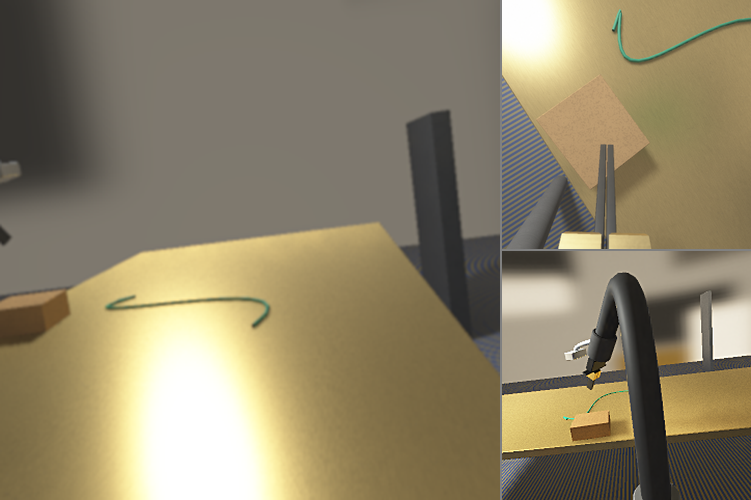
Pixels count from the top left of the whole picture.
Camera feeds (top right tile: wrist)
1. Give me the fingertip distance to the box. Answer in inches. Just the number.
4.4
